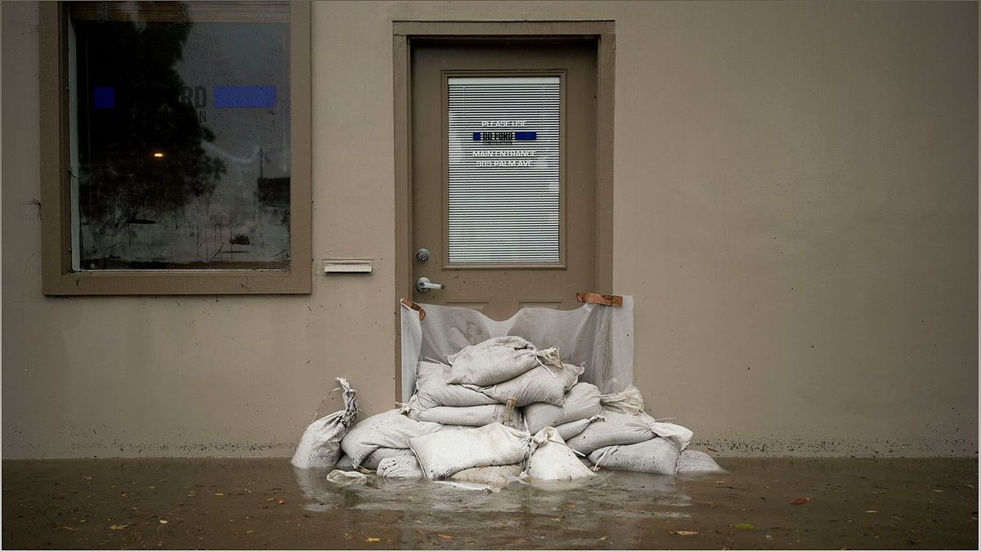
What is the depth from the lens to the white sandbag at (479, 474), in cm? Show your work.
Edges: (446, 479), (519, 474)
Physical span parallel to the image plane ≈ 36.1 cm
Span in the image = √((519 − 446)² + (479 − 474)²) = 73 px
Focal length ≈ 890 px
Distance from the camera = focal length × physical span / span in the image = 890 × 36.1 / 73 = 440.1 cm
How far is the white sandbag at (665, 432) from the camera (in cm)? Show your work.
Edges: (637, 415), (687, 447)
Physical span parallel to the image plane ≈ 31.4 cm
Span in the image = √((687 − 637)² + (447 − 415)²) = 59 px
Distance from the camera = focal length × physical span / span in the image = 890 × 31.4 / 59 = 473.7 cm
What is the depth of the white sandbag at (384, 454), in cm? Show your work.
Edges: (365, 468), (407, 448)
Physical span parallel to the image plane ≈ 24.9 cm
Span in the image = √((407 − 365)² + (468 − 448)²) = 47 px
Distance from the camera = focal length × physical span / span in the image = 890 × 24.9 / 47 = 471.5 cm
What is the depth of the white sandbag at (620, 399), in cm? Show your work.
Edges: (601, 400), (643, 400)
Physical span parallel to the image plane ≈ 23.5 cm
Span in the image = 643 − 601 = 42 px
Distance from the camera = focal length × physical span / span in the image = 890 × 23.5 / 42 = 498.0 cm
